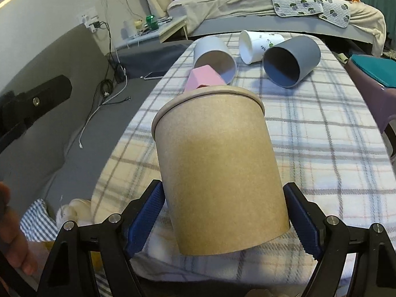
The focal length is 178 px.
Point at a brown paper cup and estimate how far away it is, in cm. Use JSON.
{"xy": [221, 166], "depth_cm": 8.7}
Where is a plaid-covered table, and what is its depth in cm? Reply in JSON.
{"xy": [325, 149], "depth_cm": 18.6}
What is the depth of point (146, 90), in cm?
74.5
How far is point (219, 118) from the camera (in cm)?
9.7
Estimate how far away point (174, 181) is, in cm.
9.3
